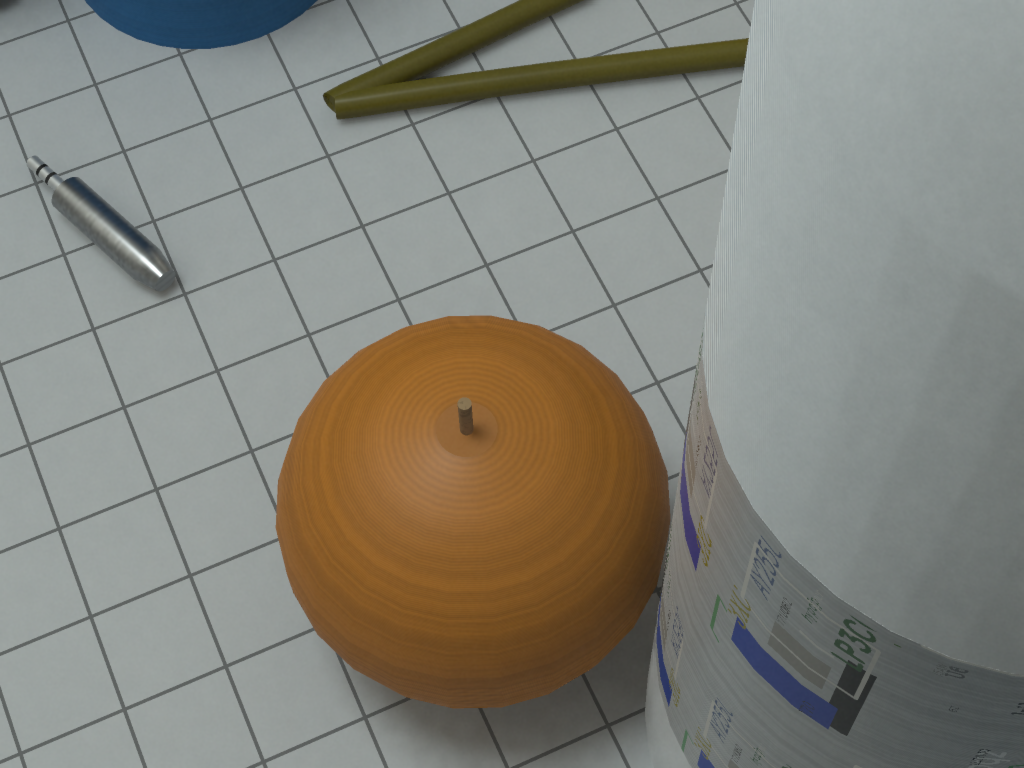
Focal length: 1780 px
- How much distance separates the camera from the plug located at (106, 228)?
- around 42.2 centimetres
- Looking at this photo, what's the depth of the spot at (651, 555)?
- around 34.0 centimetres
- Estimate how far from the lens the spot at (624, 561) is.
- around 33.2 centimetres
